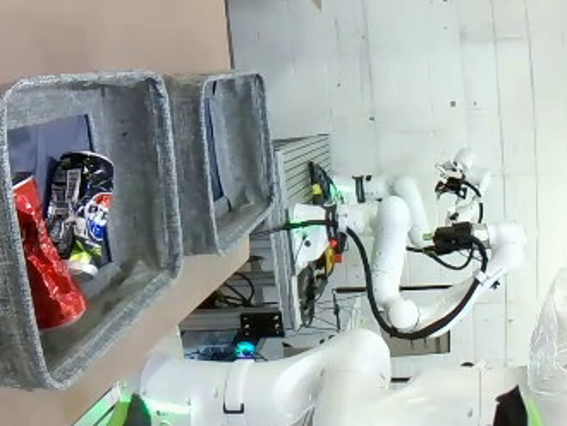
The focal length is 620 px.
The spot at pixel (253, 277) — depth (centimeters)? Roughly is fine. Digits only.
228
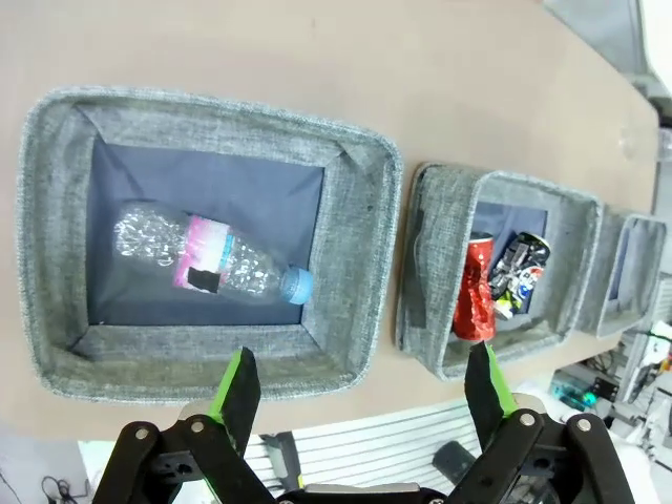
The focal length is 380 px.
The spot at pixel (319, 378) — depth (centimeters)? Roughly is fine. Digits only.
33
